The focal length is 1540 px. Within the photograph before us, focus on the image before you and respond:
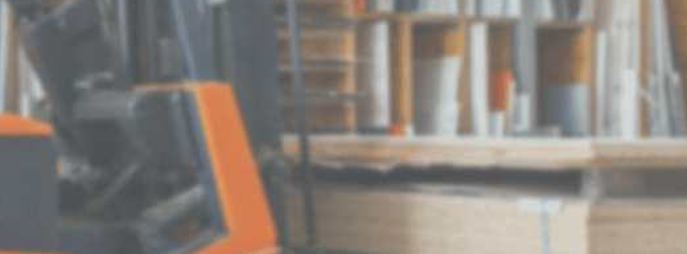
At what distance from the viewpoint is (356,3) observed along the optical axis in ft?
19.8

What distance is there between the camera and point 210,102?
3.76 m

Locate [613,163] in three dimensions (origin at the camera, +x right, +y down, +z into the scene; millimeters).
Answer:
(605, 83, 3562)

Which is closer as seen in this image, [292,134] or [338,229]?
[338,229]

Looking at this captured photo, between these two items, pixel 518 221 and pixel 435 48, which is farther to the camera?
pixel 435 48

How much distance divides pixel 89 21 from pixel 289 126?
78.4 inches

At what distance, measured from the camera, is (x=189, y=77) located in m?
3.88

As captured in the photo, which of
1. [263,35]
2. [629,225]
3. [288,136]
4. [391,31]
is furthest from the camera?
[391,31]

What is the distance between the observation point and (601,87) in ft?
23.4

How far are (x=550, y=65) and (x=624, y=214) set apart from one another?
3773mm

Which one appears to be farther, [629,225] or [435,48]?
[435,48]

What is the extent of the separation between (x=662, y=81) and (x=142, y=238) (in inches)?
159

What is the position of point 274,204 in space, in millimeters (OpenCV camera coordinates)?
(-182, 203, 4054)

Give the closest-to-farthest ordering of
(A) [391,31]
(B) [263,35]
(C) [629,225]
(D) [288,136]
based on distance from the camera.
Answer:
(C) [629,225] < (B) [263,35] < (D) [288,136] < (A) [391,31]

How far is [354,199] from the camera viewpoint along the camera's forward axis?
4.38 metres

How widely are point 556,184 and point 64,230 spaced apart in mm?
1424

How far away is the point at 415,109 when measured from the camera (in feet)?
22.1

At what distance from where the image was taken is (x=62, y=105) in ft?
13.0

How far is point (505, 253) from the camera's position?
3.72m

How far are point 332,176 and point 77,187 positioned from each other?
3.29 ft

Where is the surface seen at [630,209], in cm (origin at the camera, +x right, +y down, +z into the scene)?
(64, 19, 354)

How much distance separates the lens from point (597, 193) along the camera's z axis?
3.59 meters

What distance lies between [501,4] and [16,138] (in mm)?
3657
